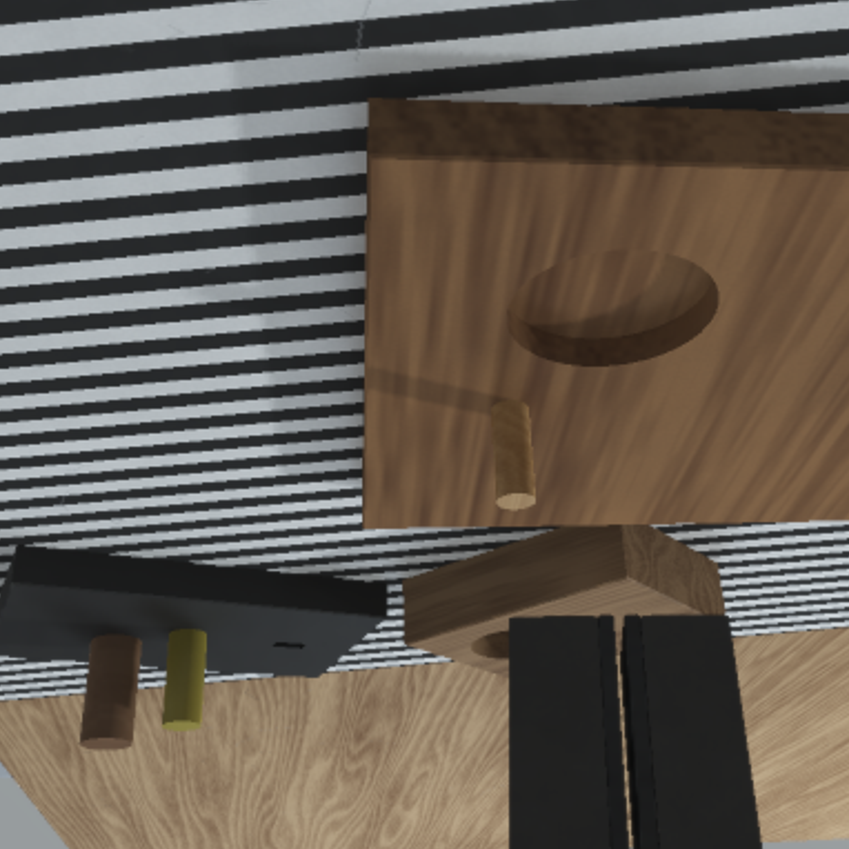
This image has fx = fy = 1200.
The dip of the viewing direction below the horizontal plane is 28 deg.
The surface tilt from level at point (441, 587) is 90 deg.
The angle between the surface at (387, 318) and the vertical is 90 deg.
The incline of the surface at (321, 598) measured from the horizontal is 89 deg.
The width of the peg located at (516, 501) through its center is 0.3 in.
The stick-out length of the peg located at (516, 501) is 0.8 in.
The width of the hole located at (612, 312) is 1.5 in.
